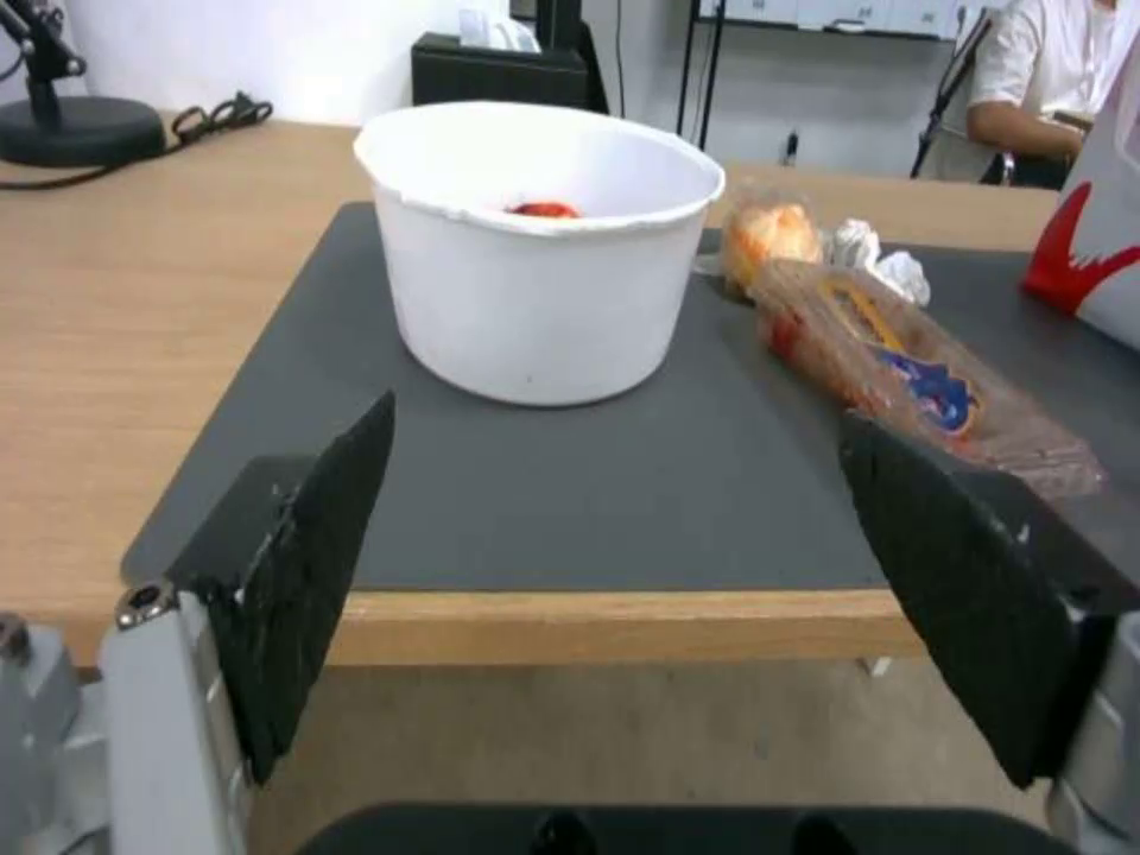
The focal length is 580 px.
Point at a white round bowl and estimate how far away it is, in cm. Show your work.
Position in the image: (529, 310)
Opposite edges: (382, 238), (688, 272)
Size in pixels = √((688 - 382)² + (272 - 238)²) = 308 px
Real size ≈ 18.1 cm
Depth = focal length · real size / size in pixels = 580 · 18.1 / 308 = 34.1 cm
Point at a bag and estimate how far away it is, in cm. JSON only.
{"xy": [1087, 259], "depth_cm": 49.1}
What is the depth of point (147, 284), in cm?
42.5
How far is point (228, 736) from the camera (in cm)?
7.4
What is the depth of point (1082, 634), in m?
0.073
